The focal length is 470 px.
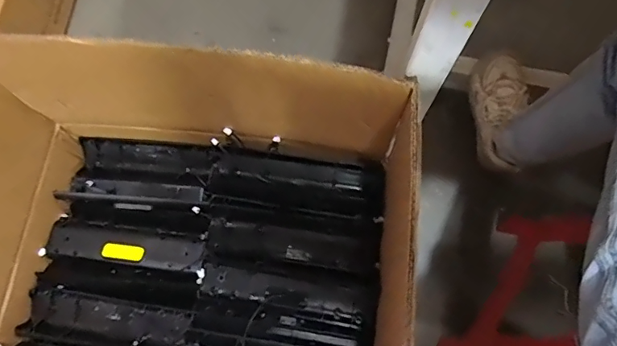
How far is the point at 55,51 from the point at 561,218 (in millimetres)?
859

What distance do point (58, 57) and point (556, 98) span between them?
0.652m

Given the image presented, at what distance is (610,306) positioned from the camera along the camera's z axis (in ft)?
1.265

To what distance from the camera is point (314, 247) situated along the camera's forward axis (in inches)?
27.46

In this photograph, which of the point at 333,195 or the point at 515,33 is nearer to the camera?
the point at 333,195

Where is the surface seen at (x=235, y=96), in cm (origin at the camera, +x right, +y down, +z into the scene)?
(-9.3, -9.7, 60.2)

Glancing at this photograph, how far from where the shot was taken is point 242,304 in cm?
66.7

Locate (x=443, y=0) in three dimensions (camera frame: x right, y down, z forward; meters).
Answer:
(0.103, -0.132, 0.360)

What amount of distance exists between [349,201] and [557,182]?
0.484m

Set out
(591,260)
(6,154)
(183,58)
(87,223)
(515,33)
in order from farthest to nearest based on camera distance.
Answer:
(515,33) → (87,223) → (6,154) → (183,58) → (591,260)

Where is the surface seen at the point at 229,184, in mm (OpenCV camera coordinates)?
(-120, 18, 721)

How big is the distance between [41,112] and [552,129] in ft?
2.500

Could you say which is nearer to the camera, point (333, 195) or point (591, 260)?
point (591, 260)

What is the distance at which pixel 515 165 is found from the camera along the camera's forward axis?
896 millimetres

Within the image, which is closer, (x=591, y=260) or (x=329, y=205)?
(x=591, y=260)

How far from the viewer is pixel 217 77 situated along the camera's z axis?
550 mm

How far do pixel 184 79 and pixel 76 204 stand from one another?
1.195ft

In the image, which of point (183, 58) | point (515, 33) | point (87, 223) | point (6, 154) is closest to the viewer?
point (183, 58)

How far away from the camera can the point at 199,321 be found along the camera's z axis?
66.6 cm

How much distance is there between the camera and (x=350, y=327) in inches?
26.16

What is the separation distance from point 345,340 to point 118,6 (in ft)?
3.098

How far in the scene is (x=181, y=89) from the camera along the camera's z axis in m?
0.600

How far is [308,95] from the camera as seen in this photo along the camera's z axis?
548mm
